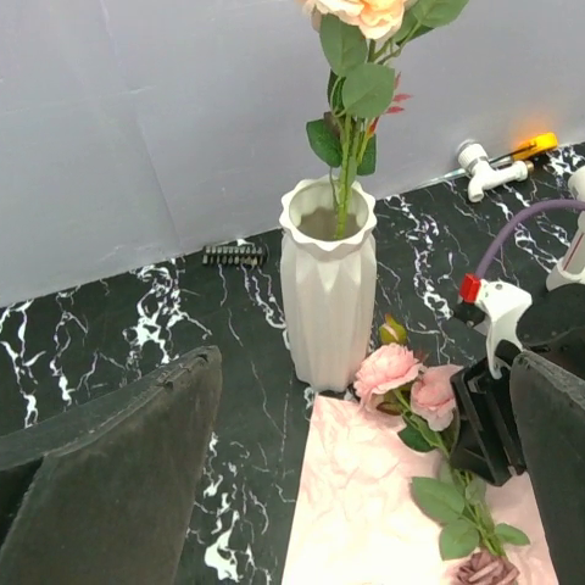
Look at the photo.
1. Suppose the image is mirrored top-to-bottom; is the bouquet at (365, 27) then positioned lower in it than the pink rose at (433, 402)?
yes
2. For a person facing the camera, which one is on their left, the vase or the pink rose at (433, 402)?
the pink rose
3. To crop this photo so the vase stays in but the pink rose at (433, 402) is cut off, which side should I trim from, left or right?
right
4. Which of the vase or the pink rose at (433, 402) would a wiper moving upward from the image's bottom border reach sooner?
the pink rose
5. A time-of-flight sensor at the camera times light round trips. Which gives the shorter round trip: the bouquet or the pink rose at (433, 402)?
the bouquet
